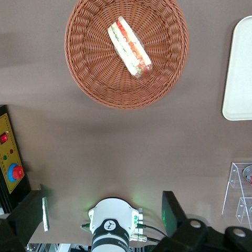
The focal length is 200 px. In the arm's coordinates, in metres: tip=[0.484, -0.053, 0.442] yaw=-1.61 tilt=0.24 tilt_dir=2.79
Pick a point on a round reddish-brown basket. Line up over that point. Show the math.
Round reddish-brown basket: at (92, 63)
Where the gripper would land: (125, 87)
Error right in the image ≈ -0.088 m
Error up in the image ≈ 0.065 m
Image right, in the arm's axes = (cos(yaw), sin(yaw)) = (cos(-1.61), sin(-1.61)) = (-0.039, -0.999)
Image up, in the arm's axes = (-sin(yaw), cos(yaw)) = (0.999, -0.039)
Move = error right * image right + error up * image up = -0.088 * (-0.039, -0.999) + 0.065 * (0.999, -0.039) = (0.068, 0.085) m
Target = tip + move = (0.484, -0.053) + (0.068, 0.085) = (0.552, 0.032) m
Length of the move = sqrt(0.068^2 + 0.085^2) = 0.109 m
Lined up already (within 0.02 m)? 0.109 >= 0.02, so no
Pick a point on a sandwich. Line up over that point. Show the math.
Sandwich: at (129, 46)
Where the gripper would land: (125, 87)
Error right in the image ≈ 0.012 m
Error up in the image ≈ 0.105 m
Image right, in the arm's axes = (cos(yaw), sin(yaw)) = (cos(-1.61), sin(-1.61)) = (-0.039, -0.999)
Image up, in the arm's axes = (-sin(yaw), cos(yaw)) = (0.999, -0.039)
Move = error right * image right + error up * image up = 0.012 * (-0.039, -0.999) + 0.105 * (0.999, -0.039) = (0.104, -0.016) m
Target = tip + move = (0.484, -0.053) + (0.104, -0.016) = (0.588, -0.069) m
Length of the move = sqrt(0.104^2 + (-0.016)^2) = 0.105 m
Lined up already (within 0.02 m)? 0.105 >= 0.02, so no
